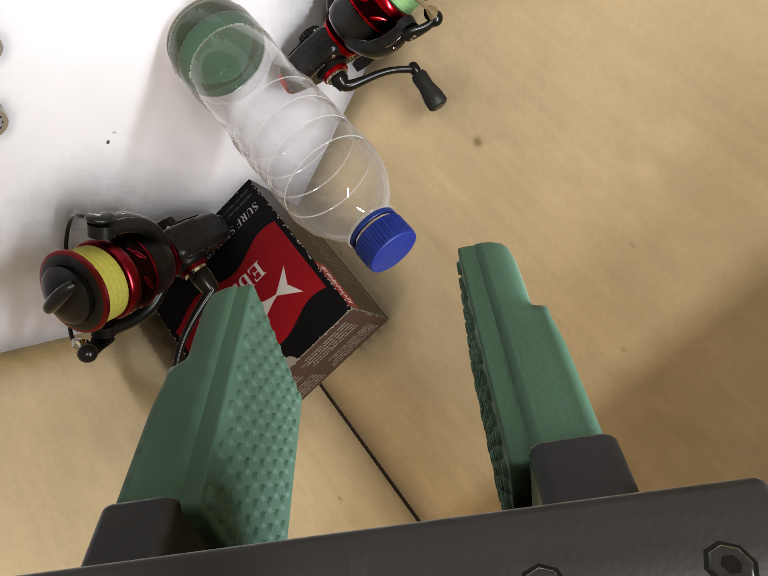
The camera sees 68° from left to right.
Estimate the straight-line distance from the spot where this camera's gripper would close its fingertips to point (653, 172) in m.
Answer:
0.31

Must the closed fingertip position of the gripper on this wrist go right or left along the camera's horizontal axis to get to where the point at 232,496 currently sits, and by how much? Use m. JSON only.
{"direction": "left", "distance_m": 0.021}

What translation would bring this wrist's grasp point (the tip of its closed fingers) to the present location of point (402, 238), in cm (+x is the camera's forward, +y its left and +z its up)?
(17.0, -1.2, 3.6)

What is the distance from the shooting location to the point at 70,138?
0.37m

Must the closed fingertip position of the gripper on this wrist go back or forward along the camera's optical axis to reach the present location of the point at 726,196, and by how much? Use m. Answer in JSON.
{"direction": "forward", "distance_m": 0.213}

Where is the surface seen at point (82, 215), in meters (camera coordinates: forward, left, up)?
(0.388, 0.204, 0.049)

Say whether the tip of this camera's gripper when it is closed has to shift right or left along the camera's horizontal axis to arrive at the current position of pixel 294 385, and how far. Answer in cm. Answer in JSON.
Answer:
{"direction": "left", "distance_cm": 1.9}

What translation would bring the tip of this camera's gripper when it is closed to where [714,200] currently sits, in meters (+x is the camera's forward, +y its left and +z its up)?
(0.217, -0.203, 0.063)

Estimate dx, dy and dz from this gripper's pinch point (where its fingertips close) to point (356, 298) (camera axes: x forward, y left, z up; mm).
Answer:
(365, 21, 1)

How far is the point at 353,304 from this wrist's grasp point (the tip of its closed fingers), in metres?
0.34

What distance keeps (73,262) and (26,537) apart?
0.658 ft

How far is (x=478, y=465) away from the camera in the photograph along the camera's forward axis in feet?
1.66

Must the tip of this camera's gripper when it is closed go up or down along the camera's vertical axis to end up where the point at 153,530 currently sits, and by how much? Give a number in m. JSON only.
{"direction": "down", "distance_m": 0.023}

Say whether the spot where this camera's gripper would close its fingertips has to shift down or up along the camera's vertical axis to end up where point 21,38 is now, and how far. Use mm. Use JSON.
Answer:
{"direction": "up", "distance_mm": 145}

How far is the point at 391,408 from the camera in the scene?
1.852 feet

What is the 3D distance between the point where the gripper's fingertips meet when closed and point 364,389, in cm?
46.4

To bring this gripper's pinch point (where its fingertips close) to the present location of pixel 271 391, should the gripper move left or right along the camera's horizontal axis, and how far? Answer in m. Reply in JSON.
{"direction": "left", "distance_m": 0.021}

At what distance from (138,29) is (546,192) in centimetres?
28.9

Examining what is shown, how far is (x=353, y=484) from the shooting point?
0.56m

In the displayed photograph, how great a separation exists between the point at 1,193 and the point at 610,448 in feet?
1.36
